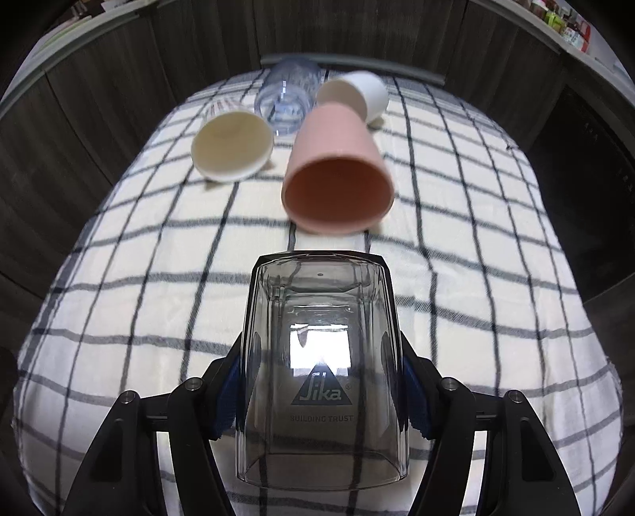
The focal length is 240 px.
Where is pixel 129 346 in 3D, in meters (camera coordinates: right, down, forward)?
(-0.149, 0.057, 0.141)

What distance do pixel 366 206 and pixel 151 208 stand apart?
207 millimetres

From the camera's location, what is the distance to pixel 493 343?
5.92 inches

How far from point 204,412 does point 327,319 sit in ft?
0.186

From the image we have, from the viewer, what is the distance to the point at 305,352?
0.284ft

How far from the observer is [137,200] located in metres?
0.203

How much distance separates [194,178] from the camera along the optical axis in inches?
8.40

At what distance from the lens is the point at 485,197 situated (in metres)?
0.214

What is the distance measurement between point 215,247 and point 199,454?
0.160 m

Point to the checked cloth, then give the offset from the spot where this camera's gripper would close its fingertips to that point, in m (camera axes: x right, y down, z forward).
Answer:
(139,298), offset (-0.149, -0.016, 0.029)

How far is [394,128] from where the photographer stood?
0.257m

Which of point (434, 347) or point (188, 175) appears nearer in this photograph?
point (434, 347)

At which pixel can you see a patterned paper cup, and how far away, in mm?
[232, 145], 185 mm

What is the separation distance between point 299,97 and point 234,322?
0.742ft

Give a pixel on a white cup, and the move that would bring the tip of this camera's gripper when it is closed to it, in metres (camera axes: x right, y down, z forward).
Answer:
(357, 93), offset (0.035, -0.215, 0.065)

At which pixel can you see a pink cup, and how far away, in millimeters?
(337, 167), 161 millimeters

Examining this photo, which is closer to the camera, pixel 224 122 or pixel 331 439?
pixel 331 439

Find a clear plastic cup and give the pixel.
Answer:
[322, 357]

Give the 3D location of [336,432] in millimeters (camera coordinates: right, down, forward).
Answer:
(5, 55, 72)

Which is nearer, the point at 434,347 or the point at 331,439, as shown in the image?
the point at 331,439

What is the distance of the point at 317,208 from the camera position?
0.582 feet

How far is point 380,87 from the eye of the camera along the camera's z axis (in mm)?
211
